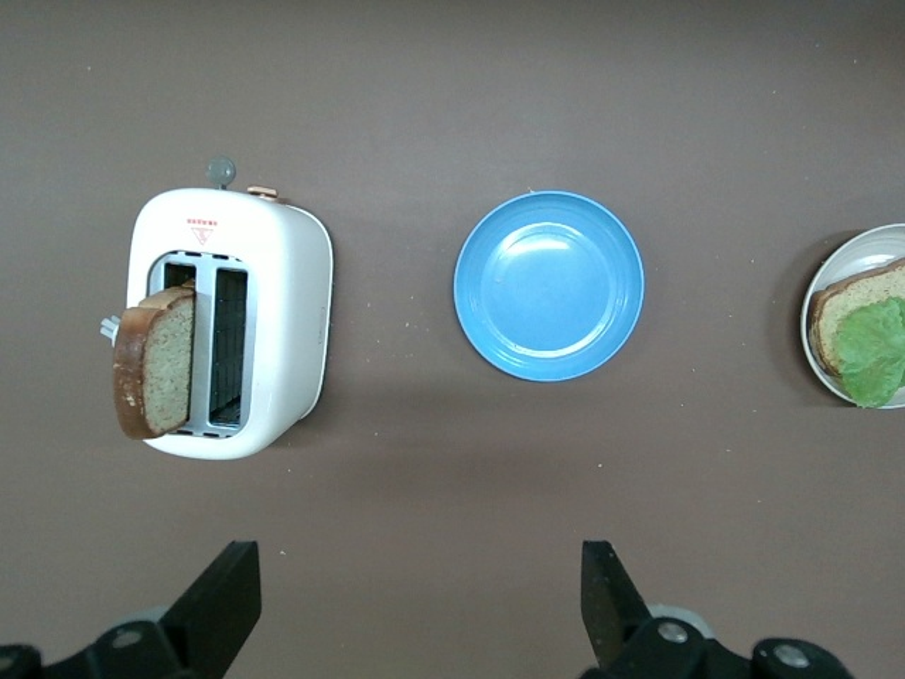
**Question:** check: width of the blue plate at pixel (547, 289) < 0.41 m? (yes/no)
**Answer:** Yes.

